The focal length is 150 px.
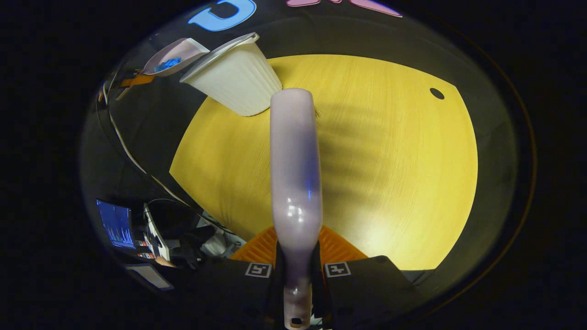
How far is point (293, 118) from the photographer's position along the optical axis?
10.5cm

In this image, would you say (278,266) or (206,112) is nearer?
(278,266)

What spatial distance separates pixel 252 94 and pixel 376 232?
43.4 centimetres

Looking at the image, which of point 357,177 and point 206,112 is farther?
point 206,112

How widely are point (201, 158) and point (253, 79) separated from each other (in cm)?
33.9

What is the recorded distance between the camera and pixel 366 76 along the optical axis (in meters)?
0.280

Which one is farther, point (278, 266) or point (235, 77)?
point (235, 77)

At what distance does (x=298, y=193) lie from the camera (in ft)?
0.320

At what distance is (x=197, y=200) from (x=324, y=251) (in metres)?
0.475

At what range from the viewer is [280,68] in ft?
1.283

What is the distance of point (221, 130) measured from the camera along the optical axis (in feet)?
1.377

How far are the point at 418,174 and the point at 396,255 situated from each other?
192 mm

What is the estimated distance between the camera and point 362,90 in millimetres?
279

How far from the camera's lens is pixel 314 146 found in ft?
0.355

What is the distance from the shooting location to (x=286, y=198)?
3.86 inches

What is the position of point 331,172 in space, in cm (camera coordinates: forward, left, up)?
(27.6, -7.2, -0.9)

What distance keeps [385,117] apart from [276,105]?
0.265 metres

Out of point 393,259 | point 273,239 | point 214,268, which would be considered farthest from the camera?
point 393,259

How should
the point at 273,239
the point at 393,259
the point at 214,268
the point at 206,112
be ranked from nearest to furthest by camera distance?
the point at 214,268 → the point at 273,239 → the point at 393,259 → the point at 206,112

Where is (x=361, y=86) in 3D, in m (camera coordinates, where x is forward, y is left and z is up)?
(0.281, -0.164, 0.228)

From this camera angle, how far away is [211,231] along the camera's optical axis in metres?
0.873

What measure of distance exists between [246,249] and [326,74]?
17.78 inches

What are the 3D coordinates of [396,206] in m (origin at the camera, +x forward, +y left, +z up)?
(0.219, -0.193, -0.081)
